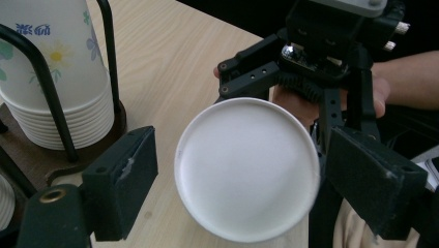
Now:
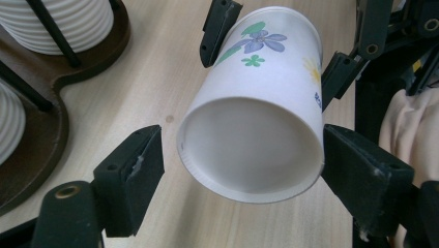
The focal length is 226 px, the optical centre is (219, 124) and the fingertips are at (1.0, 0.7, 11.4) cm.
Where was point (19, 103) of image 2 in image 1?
[12, 196]
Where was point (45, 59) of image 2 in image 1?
[47, 154]
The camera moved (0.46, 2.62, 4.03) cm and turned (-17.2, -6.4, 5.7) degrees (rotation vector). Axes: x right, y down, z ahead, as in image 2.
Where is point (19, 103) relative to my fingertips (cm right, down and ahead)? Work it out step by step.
Match in image 1: (12, 196)
Lens distortion: small
With the camera's turn undone = (12, 196) rotated by (17.2, 6.4, -5.7) degrees = (67, 139)
Shift in x = 67 - 19 = 48 px
Pixels from centre = 67 - 219 = -152 px
Depth = (focal length * move right - pixels from centre * move ahead) / shift = (226 * 0.46 - (-152) * 4.03) / 48 = (103.96 - (-612.56)) / 48 = 716.52 / 48 = 14.9 cm
Right of the camera ~ -13.4 cm
Down from the camera ~ -1.4 cm
Offset = (right, down, depth) - fingertips = (-13.4, -1.4, 14.9) - (1.0, 0.7, 11.4) = (-14.4, -2.1, 3.5) cm
Between the fingers? no
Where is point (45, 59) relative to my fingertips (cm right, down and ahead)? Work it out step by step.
Match in image 1: (47, 154)
Lens distortion: small
With the camera's turn undone = (47, 154) rotated by (17.2, 6.4, -5.7) degrees = (85, 101)
Shift in y = 101 - 59 = 42 px
Pixels from centre = 101 - 124 = -23 px
Depth = (focal length * move down - pixels from centre * move ahead) / shift = (226 * 2.62 - (-23) * 4.03) / 42 = (592.12 - (-92.69)) / 42 = 684.81 / 42 = 16.3 cm
Right of the camera ~ -12.8 cm
Down from the camera ~ -4.8 cm
Offset = (right, down, depth) - fingertips = (-12.8, -4.8, 16.3) - (1.0, 0.7, 11.4) = (-13.8, -5.5, 4.9) cm
Between the fingers? no
